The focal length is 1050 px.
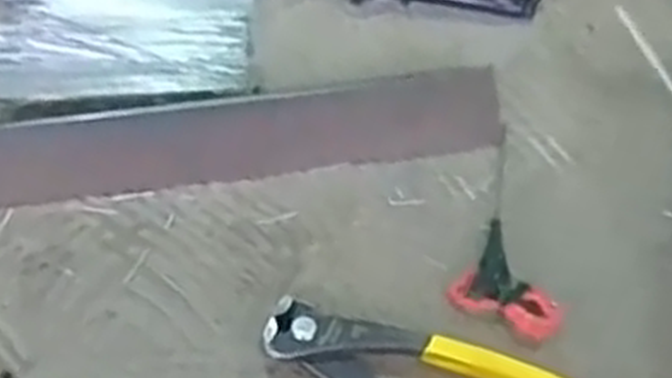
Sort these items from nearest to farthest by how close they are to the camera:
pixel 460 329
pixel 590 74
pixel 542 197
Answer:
1. pixel 460 329
2. pixel 542 197
3. pixel 590 74

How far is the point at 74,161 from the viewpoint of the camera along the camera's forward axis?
0.463 m

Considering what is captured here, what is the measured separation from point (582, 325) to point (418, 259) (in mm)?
75

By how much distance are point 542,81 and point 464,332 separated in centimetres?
16.0

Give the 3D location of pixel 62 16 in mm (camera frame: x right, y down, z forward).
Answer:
(-138, -87, 529)

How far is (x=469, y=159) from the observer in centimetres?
49.2

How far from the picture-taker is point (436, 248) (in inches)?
18.01

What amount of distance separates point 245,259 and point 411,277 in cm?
7.2

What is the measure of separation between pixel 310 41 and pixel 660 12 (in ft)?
0.622

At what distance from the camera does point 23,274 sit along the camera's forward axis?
0.436 meters

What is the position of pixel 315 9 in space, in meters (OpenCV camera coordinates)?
(-0.011, -0.093, 0.548)

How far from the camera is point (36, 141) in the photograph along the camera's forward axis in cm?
46.0

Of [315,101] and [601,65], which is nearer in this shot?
[315,101]

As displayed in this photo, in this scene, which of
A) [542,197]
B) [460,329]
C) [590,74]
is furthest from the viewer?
[590,74]

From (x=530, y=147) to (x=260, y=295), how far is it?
153mm

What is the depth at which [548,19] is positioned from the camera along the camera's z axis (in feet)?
1.840

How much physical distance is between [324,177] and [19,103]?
0.484 feet

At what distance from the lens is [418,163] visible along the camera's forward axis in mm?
489

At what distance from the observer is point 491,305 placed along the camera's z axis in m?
0.434

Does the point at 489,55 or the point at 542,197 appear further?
the point at 489,55

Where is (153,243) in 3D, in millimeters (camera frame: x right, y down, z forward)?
(-79, 24, 450)

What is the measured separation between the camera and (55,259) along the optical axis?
0.442 m

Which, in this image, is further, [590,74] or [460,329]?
[590,74]
